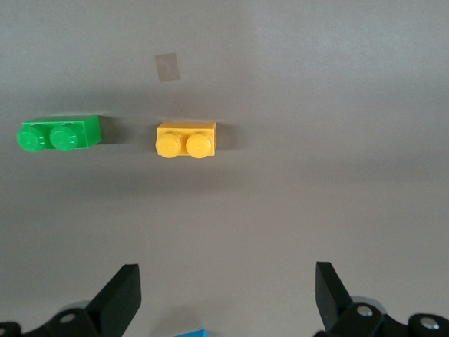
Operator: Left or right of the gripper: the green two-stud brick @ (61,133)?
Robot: Left, that's it.
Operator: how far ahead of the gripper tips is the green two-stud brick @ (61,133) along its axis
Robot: 13.9 centimeters ahead.
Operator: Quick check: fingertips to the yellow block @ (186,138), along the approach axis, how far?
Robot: About 16.6 centimeters, forward only.
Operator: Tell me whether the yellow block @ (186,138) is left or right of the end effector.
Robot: Going by the photo, left.
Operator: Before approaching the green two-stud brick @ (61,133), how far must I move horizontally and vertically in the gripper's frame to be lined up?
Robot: It's 17.8 centimeters left and 7.3 centimeters up.
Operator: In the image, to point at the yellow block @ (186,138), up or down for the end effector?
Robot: The gripper should go up.
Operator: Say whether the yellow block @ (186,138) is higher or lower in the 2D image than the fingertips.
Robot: The yellow block @ (186,138) is higher in the 2D image.
